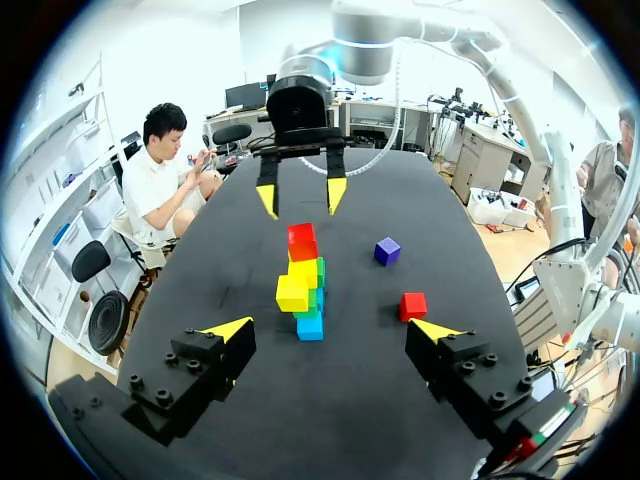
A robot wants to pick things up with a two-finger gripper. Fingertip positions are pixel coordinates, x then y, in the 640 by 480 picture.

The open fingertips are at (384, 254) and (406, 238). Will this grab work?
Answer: No

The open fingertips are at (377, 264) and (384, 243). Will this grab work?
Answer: Yes

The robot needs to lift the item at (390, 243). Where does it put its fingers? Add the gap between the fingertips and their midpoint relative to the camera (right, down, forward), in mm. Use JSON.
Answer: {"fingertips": [[375, 242], [399, 268]], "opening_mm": 68, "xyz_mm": [98, 18, 354]}

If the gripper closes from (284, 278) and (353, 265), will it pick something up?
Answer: No

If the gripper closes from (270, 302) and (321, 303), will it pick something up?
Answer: Yes

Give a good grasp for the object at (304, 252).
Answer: [[270, 263], [336, 255]]

